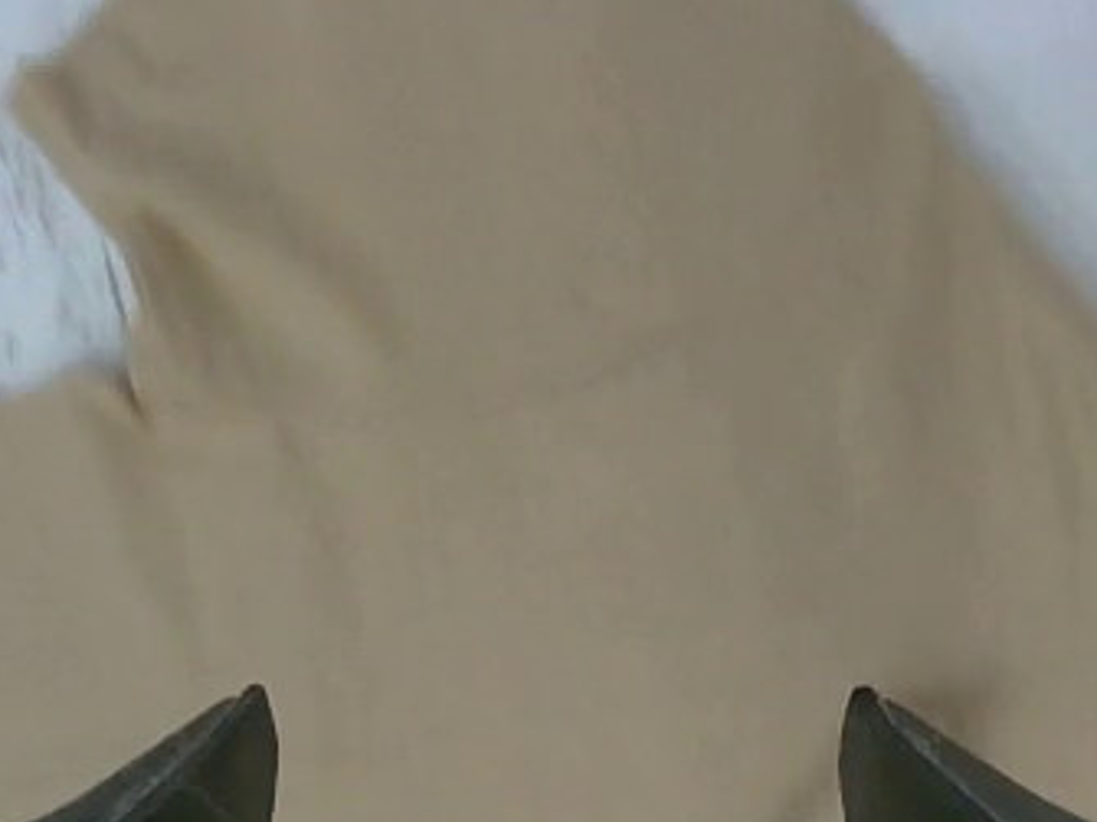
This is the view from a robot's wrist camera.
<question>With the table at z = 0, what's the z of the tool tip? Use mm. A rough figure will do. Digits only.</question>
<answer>166</answer>
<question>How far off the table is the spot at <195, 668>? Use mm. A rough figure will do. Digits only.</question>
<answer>0</answer>
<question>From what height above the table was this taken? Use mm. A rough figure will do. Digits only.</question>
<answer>305</answer>
